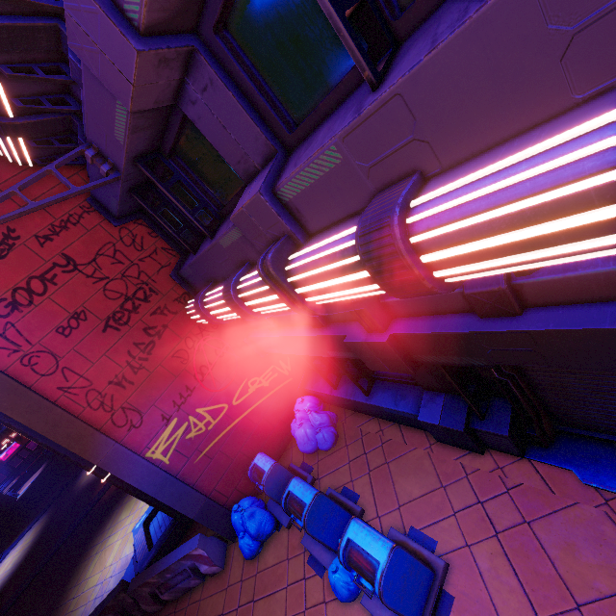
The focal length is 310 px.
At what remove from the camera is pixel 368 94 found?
2244 millimetres

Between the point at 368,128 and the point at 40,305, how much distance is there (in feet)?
22.8

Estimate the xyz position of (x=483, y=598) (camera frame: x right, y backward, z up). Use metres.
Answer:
(2.28, -3.99, -3.76)

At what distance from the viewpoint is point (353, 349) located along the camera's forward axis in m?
4.87

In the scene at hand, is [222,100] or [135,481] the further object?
[135,481]

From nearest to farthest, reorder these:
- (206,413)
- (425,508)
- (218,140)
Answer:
(218,140), (425,508), (206,413)

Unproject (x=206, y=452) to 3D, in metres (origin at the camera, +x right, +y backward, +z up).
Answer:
(-2.48, -7.53, -3.54)

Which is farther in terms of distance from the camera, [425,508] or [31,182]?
[425,508]

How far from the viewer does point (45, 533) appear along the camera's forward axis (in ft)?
57.4

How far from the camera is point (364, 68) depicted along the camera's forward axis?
209 cm

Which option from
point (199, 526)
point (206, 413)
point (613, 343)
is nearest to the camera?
point (613, 343)

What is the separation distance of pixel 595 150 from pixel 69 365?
7.99 m

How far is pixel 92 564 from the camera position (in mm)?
11414

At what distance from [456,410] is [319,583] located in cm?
396

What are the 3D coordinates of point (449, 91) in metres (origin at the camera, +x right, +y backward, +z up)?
(0.83, -1.81, 1.27)

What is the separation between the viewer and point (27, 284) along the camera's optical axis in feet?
19.6

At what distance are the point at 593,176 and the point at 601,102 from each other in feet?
1.45

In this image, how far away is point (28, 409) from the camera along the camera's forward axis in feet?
18.7

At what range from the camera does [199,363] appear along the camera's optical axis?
7.63 meters

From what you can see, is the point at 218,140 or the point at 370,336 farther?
the point at 370,336

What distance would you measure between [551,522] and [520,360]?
2.66 metres

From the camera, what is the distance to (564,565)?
3.73 metres

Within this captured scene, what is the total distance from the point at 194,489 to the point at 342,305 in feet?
20.6
